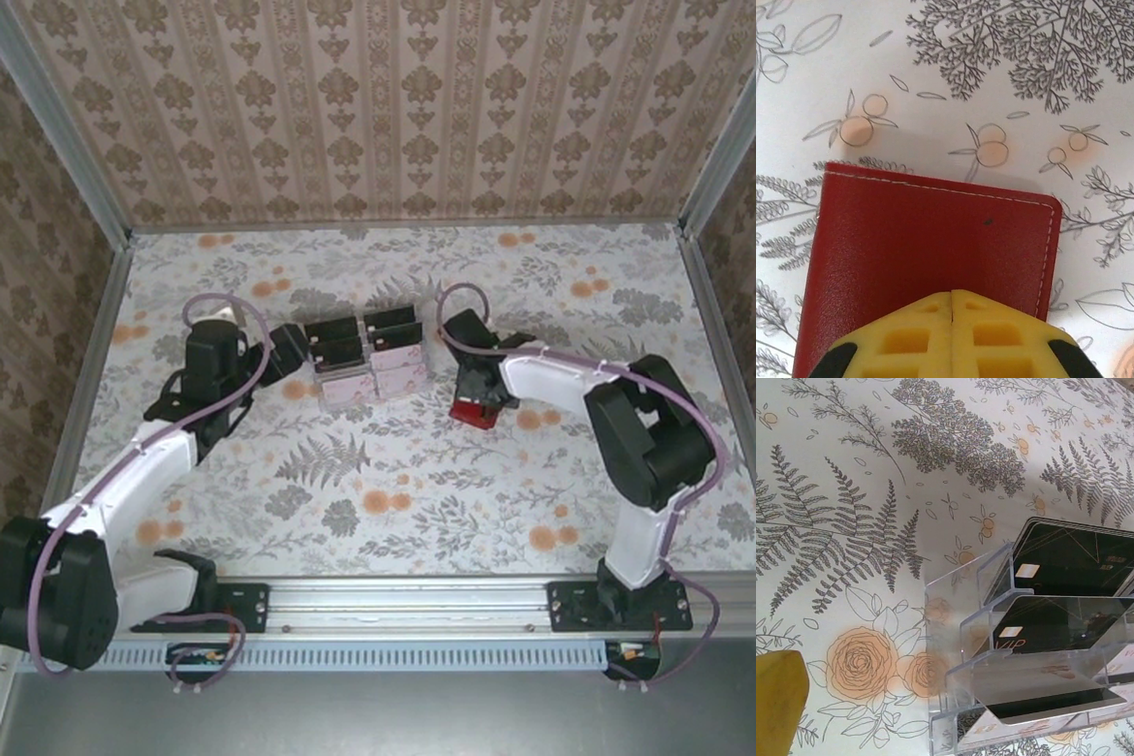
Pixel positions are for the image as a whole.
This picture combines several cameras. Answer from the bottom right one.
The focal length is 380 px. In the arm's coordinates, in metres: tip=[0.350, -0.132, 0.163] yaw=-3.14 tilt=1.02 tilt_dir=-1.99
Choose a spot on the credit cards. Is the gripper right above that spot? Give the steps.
Credit cards: pixel (1080, 556)
Going straight down, the gripper lands at: (846, 687)
Offset right in the image ≈ 0.081 m
Offset up in the image ≈ 0.059 m
Image right, in the arm's axes = (cos(yaw), sin(yaw)) = (cos(-3.14), sin(-3.14)) = (-1.000, -0.002)
Image up, in the arm's axes = (-sin(yaw), cos(yaw)) = (0.002, -1.000)
Move = offset right × image right + offset up × image up = 0.081 × (-1.000, -0.002) + 0.059 × (0.002, -1.000) = (-0.081, -0.059) m
Target = tip + move = (0.350, -0.132) + (-0.081, -0.059) = (0.269, -0.191) m
Distance to move = √((-0.081)² + (-0.059)²) = 0.100 m
Lined up (within 0.02 m)? 0.100 ≥ 0.02, so no
